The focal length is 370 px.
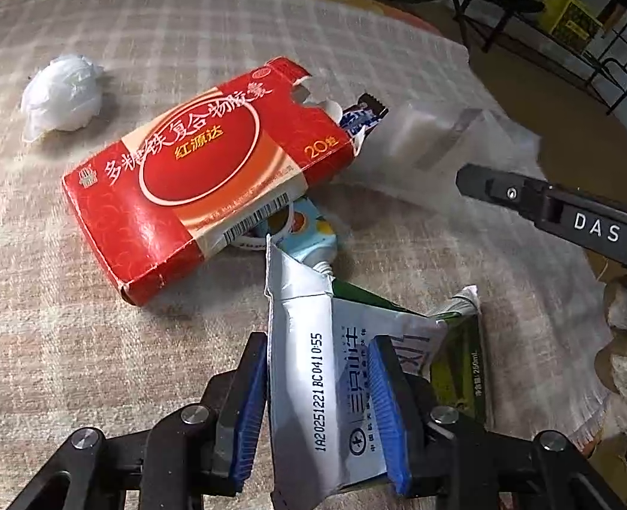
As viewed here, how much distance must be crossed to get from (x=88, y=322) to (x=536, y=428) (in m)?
0.267

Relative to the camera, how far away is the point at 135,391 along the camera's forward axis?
0.135 metres

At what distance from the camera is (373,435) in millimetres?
102

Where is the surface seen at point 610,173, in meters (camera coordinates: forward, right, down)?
(1.337, 1.448, -0.394)

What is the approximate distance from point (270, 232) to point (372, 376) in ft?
0.303

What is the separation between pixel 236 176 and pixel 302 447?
11.6 centimetres

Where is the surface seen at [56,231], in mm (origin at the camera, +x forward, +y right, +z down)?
(153, -129, -12)

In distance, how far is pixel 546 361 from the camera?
0.219 metres

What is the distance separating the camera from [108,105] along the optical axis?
7.87 inches

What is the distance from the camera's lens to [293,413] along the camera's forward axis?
0.098 m

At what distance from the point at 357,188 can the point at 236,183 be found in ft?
0.313

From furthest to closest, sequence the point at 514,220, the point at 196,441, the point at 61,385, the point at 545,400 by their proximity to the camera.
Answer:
the point at 514,220 → the point at 545,400 → the point at 61,385 → the point at 196,441

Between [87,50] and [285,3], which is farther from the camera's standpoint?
[285,3]

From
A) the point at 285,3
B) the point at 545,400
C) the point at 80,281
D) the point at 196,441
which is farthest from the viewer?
the point at 285,3

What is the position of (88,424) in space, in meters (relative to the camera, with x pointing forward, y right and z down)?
(0.122, -0.094, 0.071)

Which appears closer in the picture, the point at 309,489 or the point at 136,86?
the point at 309,489

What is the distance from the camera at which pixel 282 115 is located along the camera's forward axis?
18.0 cm

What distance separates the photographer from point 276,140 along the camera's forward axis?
0.173 meters

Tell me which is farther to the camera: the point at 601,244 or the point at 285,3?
the point at 285,3

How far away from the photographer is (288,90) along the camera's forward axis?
18.9 cm

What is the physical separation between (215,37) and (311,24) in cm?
11.6

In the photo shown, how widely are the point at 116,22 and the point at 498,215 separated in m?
0.372

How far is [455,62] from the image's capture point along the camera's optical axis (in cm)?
42.2
